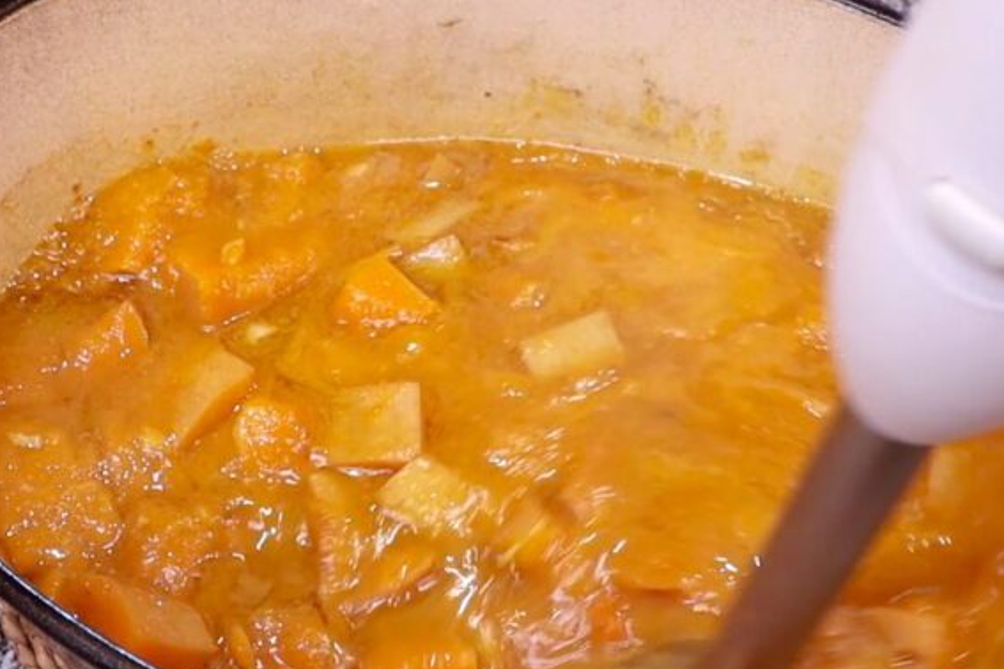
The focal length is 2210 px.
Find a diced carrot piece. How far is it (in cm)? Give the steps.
Position in the image: (140, 622)
Edges: (64, 583), (211, 655)
Size in pixels = √((211 - 64)² + (655 - 583)²) = 164 px
True size ≈ 3.3 cm
Depth = focal length · true size / size in pixels = 2210 · 3.3 / 164 = 44.5 cm
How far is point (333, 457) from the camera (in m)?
0.490
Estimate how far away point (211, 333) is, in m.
0.519
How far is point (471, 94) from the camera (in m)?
0.565
